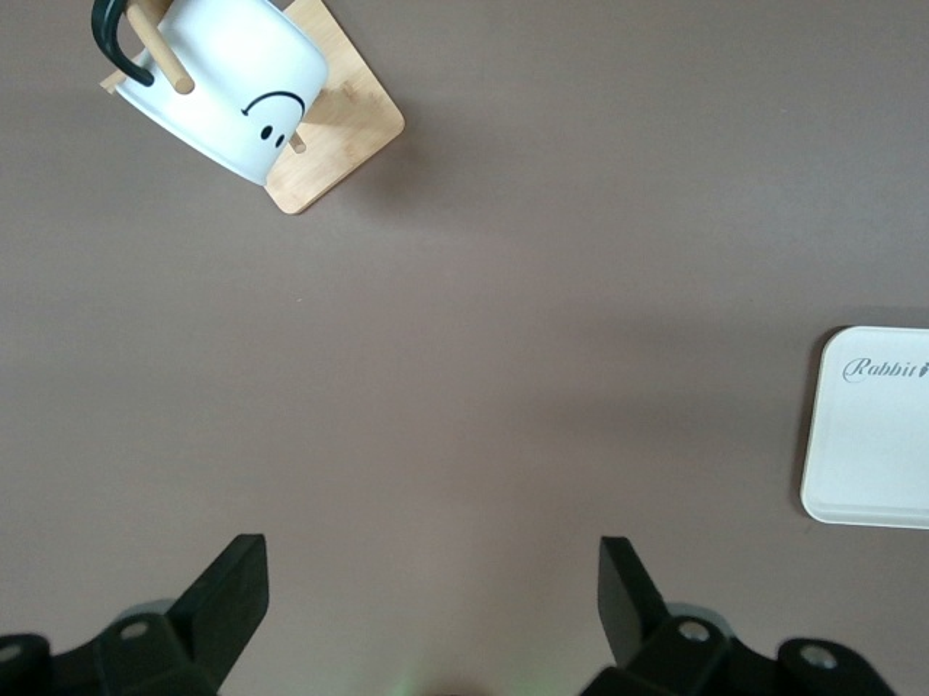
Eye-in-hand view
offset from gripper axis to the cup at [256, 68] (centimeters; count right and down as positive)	(-10.8, -20.7)
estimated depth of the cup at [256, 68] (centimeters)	30.9
